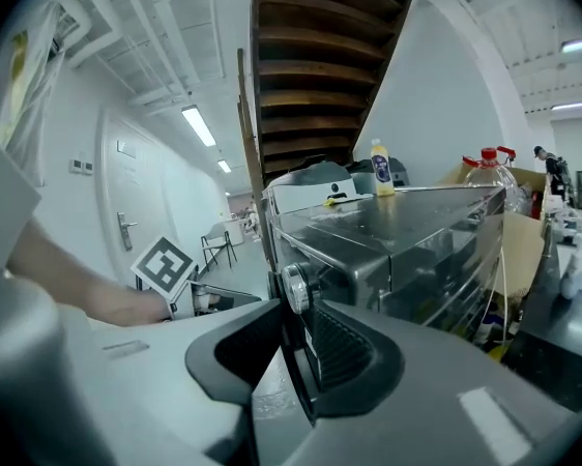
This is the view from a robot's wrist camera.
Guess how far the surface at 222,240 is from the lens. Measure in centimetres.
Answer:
Roughly 277.3 cm.
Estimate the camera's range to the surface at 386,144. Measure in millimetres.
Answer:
About 1232 mm.
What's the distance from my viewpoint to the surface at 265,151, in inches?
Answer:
Maybe 60.8 in.
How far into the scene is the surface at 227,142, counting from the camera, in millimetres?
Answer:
Somewhere near 2986 mm.
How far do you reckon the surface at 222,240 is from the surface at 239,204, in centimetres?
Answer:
Best guess: 163.4 cm.
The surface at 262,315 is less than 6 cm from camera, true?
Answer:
no
